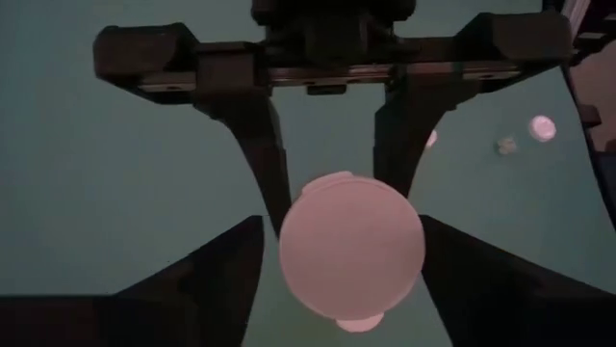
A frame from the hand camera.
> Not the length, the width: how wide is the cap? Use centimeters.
Roughly 4.7 centimetres
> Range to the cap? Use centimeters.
Roughly 10.1 centimetres
